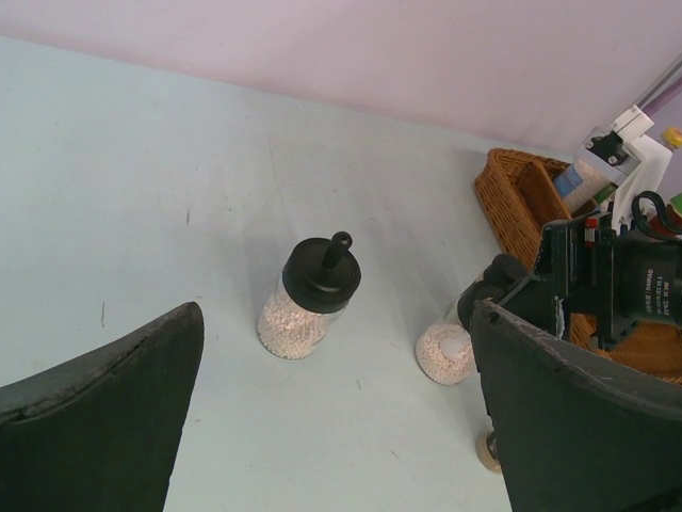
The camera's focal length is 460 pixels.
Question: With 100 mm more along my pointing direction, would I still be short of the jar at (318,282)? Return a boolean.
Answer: true

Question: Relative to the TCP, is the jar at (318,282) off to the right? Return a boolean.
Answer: false

